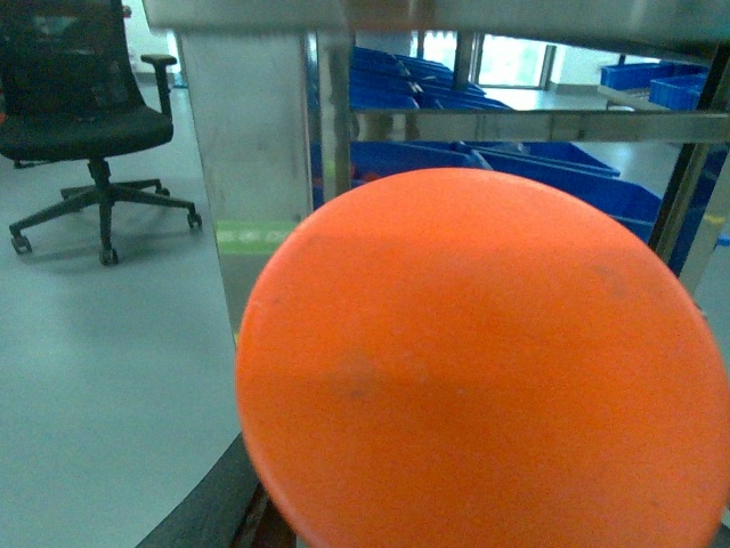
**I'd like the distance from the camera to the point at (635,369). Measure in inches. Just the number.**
2.5

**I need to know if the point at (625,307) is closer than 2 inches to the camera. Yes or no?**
no

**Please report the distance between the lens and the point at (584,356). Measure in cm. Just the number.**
6.5

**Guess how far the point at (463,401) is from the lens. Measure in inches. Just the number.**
2.5

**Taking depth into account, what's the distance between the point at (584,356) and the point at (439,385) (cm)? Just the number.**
2.1

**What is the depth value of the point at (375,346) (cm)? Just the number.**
6.6

